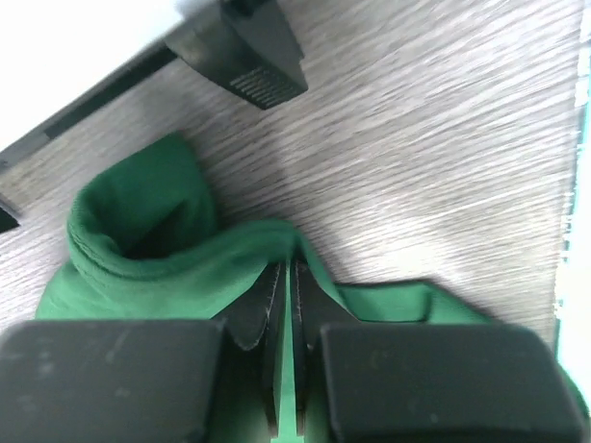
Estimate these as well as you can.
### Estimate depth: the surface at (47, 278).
19.5cm

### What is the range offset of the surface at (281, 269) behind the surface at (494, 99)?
2.6cm

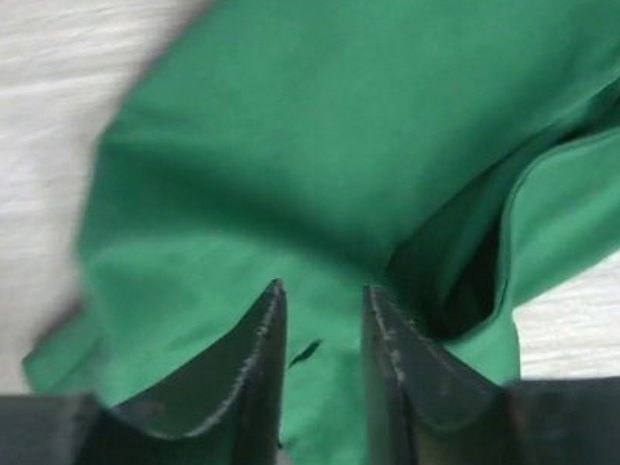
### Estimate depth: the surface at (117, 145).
22.5cm

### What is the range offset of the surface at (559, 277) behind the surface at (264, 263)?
3.9cm

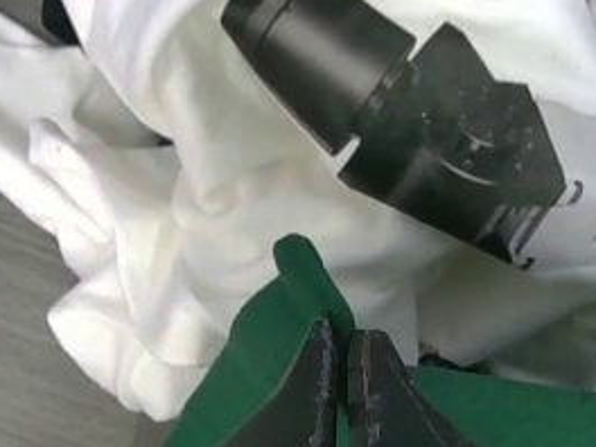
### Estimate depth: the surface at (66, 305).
31.0cm

